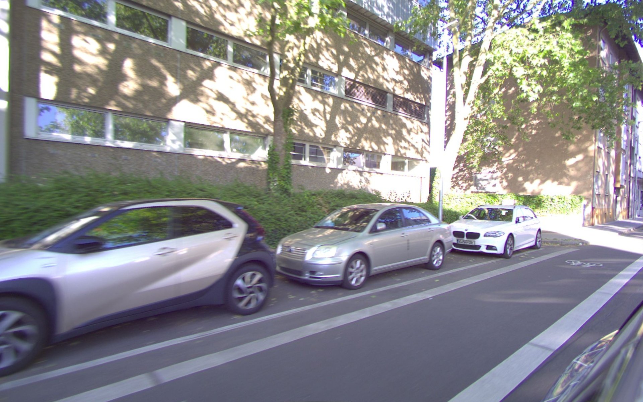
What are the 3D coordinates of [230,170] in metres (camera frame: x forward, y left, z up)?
(14.11, 3.69, 1.08)

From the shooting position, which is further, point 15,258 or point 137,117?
point 137,117

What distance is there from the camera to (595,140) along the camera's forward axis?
20.6 m

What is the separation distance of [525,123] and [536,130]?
0.85 metres

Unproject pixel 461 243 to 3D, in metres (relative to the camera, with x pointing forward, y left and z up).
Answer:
(9.47, -4.12, -1.26)

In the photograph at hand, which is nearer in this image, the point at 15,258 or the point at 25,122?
the point at 15,258

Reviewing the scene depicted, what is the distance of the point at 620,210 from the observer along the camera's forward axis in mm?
27274

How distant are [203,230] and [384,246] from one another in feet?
11.2

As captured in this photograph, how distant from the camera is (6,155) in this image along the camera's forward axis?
9.63 m

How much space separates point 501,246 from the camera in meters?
9.00

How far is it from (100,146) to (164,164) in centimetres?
209

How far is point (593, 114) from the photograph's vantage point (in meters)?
18.0

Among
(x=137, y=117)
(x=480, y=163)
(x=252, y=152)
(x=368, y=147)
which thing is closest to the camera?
(x=137, y=117)

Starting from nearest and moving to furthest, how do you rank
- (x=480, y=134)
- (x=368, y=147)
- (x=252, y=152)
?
(x=252, y=152), (x=368, y=147), (x=480, y=134)

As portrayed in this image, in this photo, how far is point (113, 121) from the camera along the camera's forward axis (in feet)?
38.1

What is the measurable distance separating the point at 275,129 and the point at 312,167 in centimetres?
617

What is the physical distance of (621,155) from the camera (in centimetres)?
2560

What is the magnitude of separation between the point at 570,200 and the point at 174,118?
19521 mm

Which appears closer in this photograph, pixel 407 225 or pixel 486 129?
pixel 407 225

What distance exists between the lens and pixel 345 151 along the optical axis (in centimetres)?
1901

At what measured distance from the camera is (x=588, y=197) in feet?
67.0

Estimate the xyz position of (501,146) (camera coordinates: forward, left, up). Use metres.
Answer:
(24.77, -13.74, 3.66)

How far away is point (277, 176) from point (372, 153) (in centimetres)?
1077
